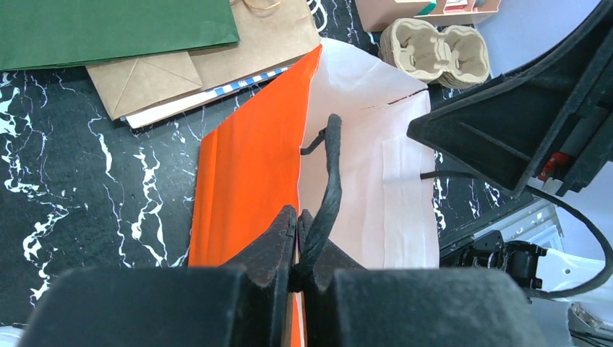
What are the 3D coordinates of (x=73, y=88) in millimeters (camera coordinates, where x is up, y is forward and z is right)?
(109, 382, -282)

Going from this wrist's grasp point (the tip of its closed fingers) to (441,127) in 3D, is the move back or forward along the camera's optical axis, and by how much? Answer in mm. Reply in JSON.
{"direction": "forward", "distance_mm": 52}

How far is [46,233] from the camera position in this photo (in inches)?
13.98

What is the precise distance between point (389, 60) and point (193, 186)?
0.362 meters

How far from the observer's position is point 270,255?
8.8 cm

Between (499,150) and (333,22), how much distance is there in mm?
448

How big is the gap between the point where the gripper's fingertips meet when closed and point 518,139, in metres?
0.131

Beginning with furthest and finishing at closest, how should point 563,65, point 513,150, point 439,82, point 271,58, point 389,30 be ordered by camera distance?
point 439,82, point 389,30, point 271,58, point 513,150, point 563,65

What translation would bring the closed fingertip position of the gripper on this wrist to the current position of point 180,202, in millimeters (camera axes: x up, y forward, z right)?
(-16, 264, -157)

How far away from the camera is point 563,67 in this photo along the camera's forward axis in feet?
0.477

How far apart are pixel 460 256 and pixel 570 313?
372mm

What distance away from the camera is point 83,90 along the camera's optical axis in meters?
0.387

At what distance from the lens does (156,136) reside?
1.353ft

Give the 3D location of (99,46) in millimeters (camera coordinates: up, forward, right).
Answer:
(151, 358, -234)

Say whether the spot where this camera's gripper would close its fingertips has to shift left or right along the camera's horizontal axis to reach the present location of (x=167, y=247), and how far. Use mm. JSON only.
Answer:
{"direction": "left", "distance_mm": 170}

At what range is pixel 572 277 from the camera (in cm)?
41.0

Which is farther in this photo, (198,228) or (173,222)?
(173,222)

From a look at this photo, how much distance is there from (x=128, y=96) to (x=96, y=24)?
0.088m

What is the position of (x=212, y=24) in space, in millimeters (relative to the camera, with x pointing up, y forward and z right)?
(197, 403, -114)

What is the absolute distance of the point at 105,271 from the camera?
33mm

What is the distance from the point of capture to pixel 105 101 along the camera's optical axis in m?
0.368

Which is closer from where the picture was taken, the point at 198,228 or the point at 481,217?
the point at 198,228

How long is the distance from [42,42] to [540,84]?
0.456 metres

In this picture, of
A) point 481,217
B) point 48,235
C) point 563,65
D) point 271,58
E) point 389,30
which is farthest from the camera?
point 481,217

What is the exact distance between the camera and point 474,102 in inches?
7.08

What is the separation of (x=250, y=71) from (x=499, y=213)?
0.570 meters

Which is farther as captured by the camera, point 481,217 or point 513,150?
point 481,217
